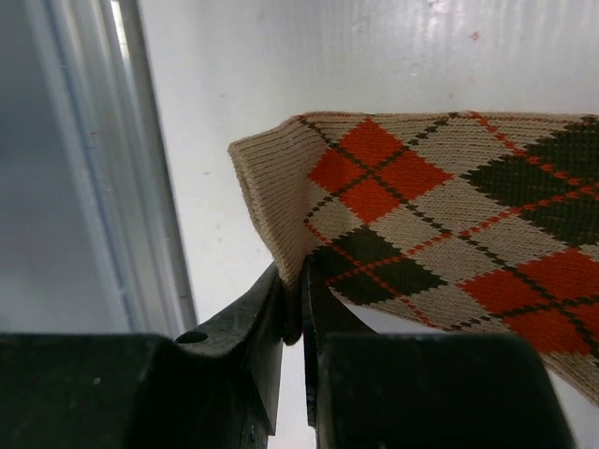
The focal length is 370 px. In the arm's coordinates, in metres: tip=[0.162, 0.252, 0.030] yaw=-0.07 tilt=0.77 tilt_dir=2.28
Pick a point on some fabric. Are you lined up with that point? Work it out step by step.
Fabric: pixel (447, 222)
Where the gripper would land if lowered straight down: (321, 250)
Gap right in the image ≈ 0.054 m
Gap up in the image ≈ 0.026 m
Image right, in the arm's axes = (cos(yaw), sin(yaw)) = (cos(-0.07), sin(-0.07)) = (0.998, -0.070)
Image up, in the arm's axes = (-sin(yaw), cos(yaw)) = (0.070, 0.998)
Move = gap right * image right + gap up * image up = 0.054 * (0.998, -0.070) + 0.026 * (0.070, 0.998) = (0.056, 0.022) m
Goal = tip + move = (0.162, 0.252) + (0.056, 0.022) = (0.218, 0.274) m
Distance to move = sqrt(0.056^2 + 0.022^2) = 0.060 m
Lined up (within 0.02 m)? 0.060 >= 0.02, so no
